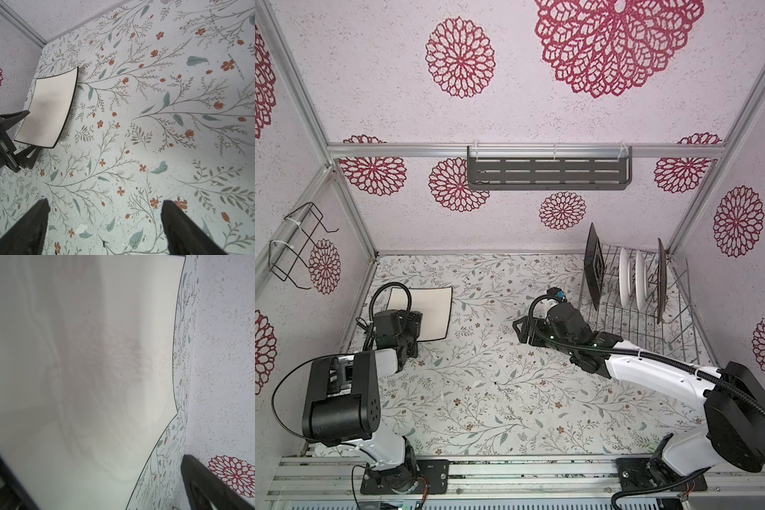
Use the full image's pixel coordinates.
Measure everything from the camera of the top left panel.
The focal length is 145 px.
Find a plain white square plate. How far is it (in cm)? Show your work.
Position in the image: (52, 107)
Endpoints: (34, 145), (60, 74)
Size in the image = √((60 − 34)² + (145 − 74)²) = 76 px
True size ≈ 21.5 cm
Distance from the camera = focal length × true size / size in the image = 145 × 21.5 / 76 = 41.0 cm
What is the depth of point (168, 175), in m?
0.217
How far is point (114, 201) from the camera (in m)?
0.252
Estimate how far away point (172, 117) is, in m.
0.239
